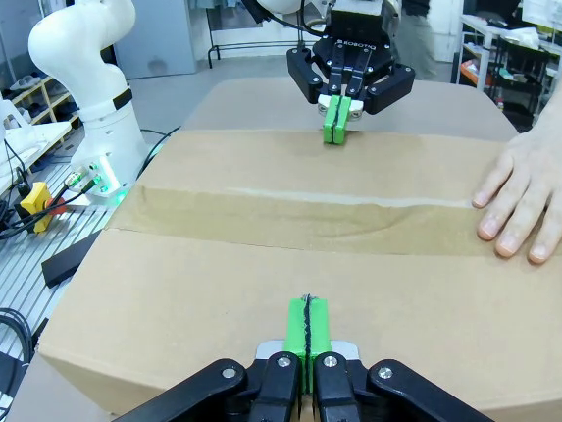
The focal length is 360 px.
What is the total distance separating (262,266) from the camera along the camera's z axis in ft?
0.60

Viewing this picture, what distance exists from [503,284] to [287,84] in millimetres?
628

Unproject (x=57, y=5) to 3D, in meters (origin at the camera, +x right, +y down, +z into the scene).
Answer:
(-2.356, -2.168, 2.734)

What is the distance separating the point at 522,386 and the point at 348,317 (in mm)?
90

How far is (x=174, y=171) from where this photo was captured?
0.904 feet

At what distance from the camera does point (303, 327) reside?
11.8 cm

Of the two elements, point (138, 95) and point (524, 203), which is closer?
point (524, 203)

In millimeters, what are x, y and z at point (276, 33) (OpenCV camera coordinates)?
(-64, -2012, 3687)

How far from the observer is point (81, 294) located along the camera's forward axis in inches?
6.93

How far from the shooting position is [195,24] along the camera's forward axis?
356.7 cm

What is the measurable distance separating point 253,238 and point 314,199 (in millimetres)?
55

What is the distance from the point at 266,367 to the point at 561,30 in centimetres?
313.4

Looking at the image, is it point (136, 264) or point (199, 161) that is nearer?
point (136, 264)

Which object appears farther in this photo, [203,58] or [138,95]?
[203,58]

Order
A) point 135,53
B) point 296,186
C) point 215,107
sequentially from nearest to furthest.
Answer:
1. point 296,186
2. point 215,107
3. point 135,53

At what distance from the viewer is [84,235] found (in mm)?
613

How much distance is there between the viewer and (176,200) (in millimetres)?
246

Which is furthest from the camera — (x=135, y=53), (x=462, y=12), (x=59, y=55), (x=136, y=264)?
(x=135, y=53)

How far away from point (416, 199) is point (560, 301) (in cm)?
11.6

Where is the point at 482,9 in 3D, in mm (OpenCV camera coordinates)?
(2105, -2152, 2884)

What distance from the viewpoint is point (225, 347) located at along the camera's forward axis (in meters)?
0.15

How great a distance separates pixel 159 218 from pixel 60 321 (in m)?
0.10

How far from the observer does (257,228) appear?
21.2 centimetres
